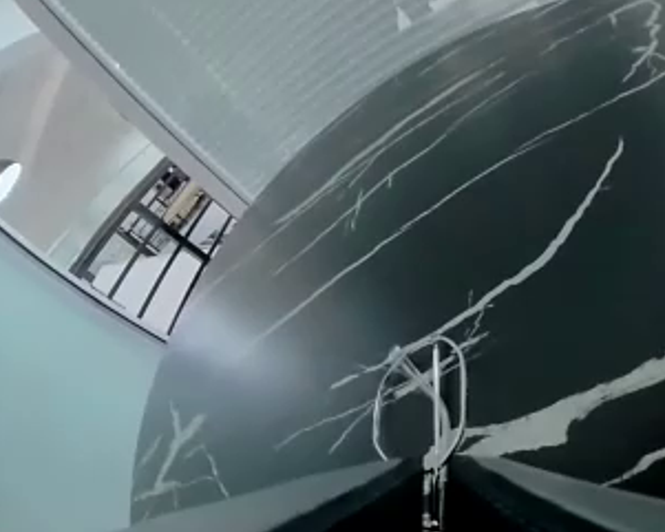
How far is pixel (312, 409) from where the picture was taken? (in centimetres)
Pixel (312, 409) sits about 17.2 cm away.
Estimate the distance between the camera and pixel (319, 7). (in centimetres)
I'd say 52.0 cm.
What depth does the camera see pixel (336, 162) at? (in centimetres)
Roughly 39.5 cm from the viewpoint.
How much distance separates the camera from pixel (359, 221)? (in centimetres)
Approximately 26.1 cm.
Can you estimate how far pixel (312, 409) is from pixel (180, 80)? (in centimetres)
About 72.2 cm.
Work out how far pixel (180, 80) is from the camera's viewpoint. (in centimetres)
Pixel (180, 80) sits about 65.0 cm away.
